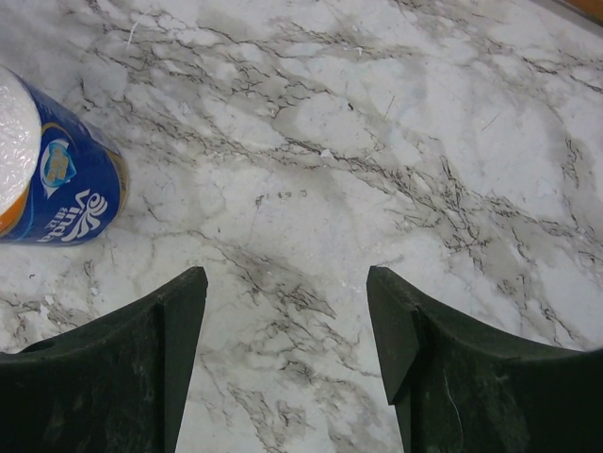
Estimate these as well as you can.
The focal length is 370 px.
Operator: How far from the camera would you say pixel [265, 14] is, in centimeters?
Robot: 30.9 centimeters
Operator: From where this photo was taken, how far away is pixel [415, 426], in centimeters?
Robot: 9.5 centimeters
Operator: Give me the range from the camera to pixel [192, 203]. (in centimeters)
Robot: 30.1 centimeters
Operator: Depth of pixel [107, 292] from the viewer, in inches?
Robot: 11.8 inches
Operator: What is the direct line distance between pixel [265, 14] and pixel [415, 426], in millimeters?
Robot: 320 millimeters
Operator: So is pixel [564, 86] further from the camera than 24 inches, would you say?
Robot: no
